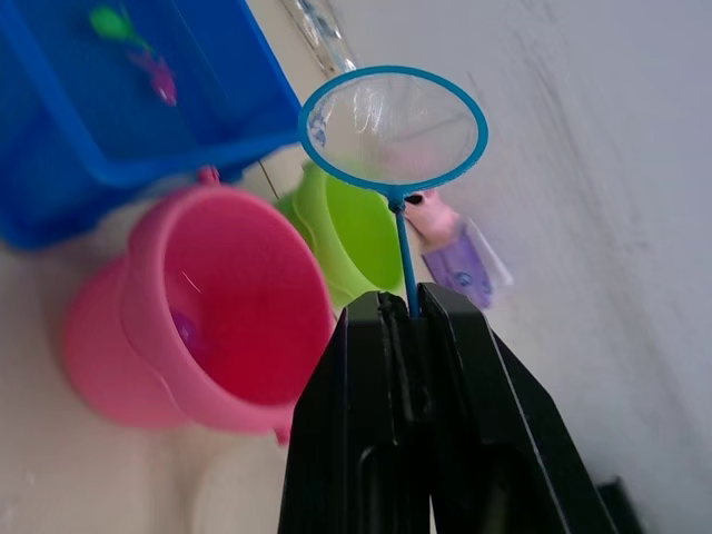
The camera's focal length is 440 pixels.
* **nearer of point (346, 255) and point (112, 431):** point (112, 431)
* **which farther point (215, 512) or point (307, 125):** point (215, 512)
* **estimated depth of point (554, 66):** 66.2 centimetres
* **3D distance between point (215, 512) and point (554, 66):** 72.0 centimetres
